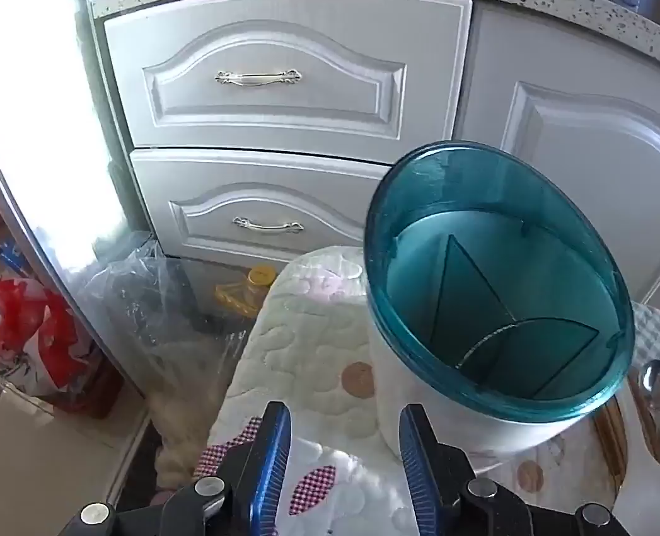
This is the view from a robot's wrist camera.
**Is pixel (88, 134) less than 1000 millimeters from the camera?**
Yes.

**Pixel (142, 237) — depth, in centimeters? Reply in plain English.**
The camera sees pixel (142, 237) at a depth of 65.0 centimeters.

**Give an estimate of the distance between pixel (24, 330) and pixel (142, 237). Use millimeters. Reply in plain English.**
Taking depth into account, pixel (24, 330) and pixel (142, 237) are 344 millimeters apart.

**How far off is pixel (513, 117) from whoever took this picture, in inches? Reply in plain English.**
The range from the camera to pixel (513, 117) is 15.3 inches.

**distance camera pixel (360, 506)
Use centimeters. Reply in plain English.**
The distance between the lens and pixel (360, 506) is 18.6 centimeters.

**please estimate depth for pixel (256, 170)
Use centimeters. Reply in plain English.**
The camera is separated from pixel (256, 170) by 50.9 centimeters.

